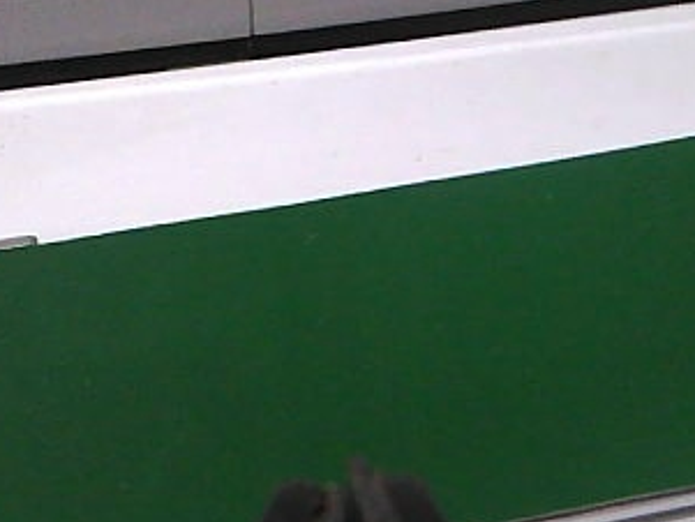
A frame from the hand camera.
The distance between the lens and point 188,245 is 410 mm.
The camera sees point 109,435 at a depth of 354 mm.
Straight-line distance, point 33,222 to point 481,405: 251 mm.
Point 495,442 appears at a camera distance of 350 mm.
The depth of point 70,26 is 570 mm.
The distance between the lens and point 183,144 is 553 mm.
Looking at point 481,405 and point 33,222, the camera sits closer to point 481,405.
